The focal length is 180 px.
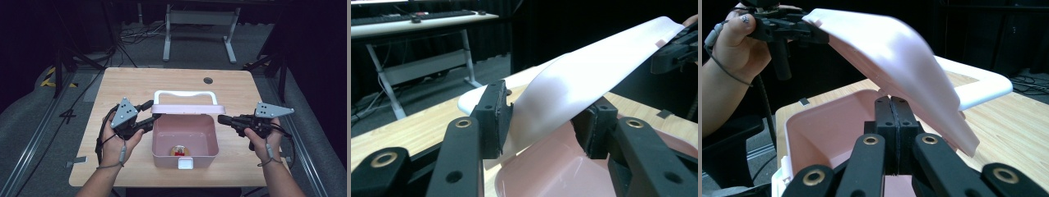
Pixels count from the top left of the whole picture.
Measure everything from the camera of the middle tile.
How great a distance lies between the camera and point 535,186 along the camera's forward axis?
0.924 ft

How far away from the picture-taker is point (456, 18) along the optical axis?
1291 mm

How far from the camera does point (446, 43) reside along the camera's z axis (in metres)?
2.012

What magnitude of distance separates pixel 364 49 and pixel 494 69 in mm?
1271

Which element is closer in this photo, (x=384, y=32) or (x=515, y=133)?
(x=515, y=133)

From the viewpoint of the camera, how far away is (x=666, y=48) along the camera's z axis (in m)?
0.211

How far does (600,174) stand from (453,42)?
214.6 centimetres

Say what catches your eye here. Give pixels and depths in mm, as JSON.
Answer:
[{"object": "pale lid", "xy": [597, 69], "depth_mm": 91}]

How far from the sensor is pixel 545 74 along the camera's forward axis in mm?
91

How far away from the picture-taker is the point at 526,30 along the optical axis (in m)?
1.442

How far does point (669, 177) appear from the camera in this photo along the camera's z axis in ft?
0.165

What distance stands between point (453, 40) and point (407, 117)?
181.4cm

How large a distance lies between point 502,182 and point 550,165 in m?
0.126

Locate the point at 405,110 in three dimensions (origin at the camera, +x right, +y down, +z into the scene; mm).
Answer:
(-1081, 106, 1601)

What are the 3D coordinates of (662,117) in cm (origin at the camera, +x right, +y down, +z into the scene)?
(37.3, 4.9, 47.4)

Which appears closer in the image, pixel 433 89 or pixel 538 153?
pixel 538 153

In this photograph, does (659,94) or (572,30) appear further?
(572,30)

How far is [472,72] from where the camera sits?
1887mm
